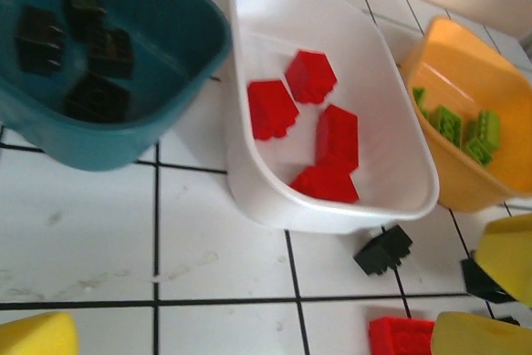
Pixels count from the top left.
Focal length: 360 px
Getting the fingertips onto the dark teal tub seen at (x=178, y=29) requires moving 2.3in left, 2.6in up and 9.9in forward.
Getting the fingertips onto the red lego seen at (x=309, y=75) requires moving 2.1in right, 1.0in up and 10.9in forward.
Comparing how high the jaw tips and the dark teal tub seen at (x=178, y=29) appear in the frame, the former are lower.
